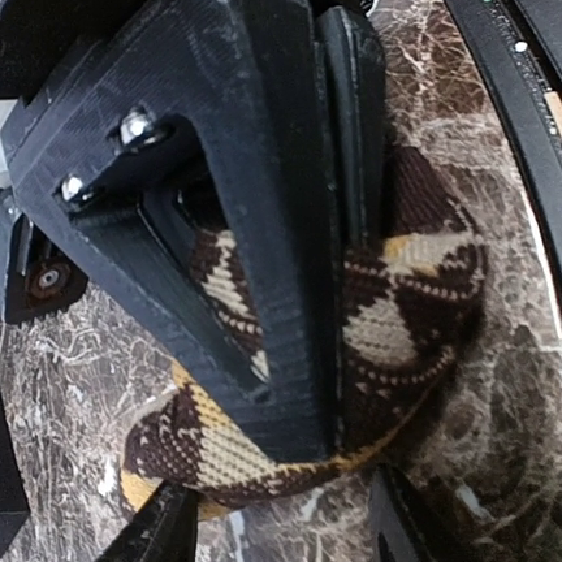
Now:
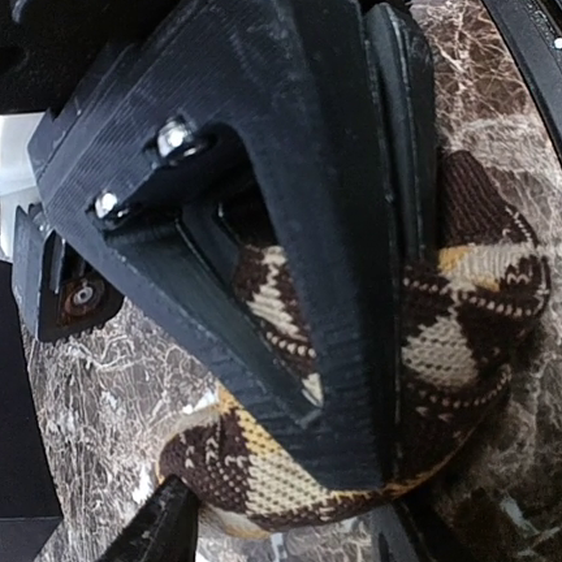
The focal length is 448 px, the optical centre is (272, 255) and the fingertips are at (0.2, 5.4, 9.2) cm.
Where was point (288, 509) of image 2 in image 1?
[237, 481]
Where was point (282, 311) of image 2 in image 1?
[233, 291]
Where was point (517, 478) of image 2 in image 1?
[472, 465]
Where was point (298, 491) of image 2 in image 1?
[248, 463]
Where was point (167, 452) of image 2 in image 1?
[128, 440]
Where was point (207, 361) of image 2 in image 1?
[163, 339]
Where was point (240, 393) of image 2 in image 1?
[192, 368]
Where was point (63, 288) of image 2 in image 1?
[29, 270]
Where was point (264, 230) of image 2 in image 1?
[218, 216]
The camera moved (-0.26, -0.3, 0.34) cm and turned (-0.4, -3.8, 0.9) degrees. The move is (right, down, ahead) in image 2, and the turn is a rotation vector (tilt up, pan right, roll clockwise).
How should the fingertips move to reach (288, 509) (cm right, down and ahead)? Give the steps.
Same point in image 1: (237, 481)
Lens distortion: too large to triangulate
Depth by eye ≈ 7.6 cm
Right of the camera ≈ 0.3 cm
Down from the camera ≈ 4.8 cm
Offset = (right, down, depth) - fingertips = (0.3, 4.8, 7.6) - (0.2, 5.4, 9.2) = (0.1, -0.6, -1.6) cm
Between the fingers? maybe
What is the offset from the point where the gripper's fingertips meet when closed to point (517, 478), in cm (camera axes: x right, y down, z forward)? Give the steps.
Same point in image 1: (472, 465)
Lens distortion: too large to triangulate
Depth by eye ≈ 7.8 cm
Right of the camera ≈ 5.3 cm
Down from the camera ≈ 4.8 cm
Offset = (right, down, depth) - fingertips = (5.3, 4.8, 7.8) - (0.2, 5.4, 9.2) = (5.1, -0.6, -1.4) cm
Between the fingers? no
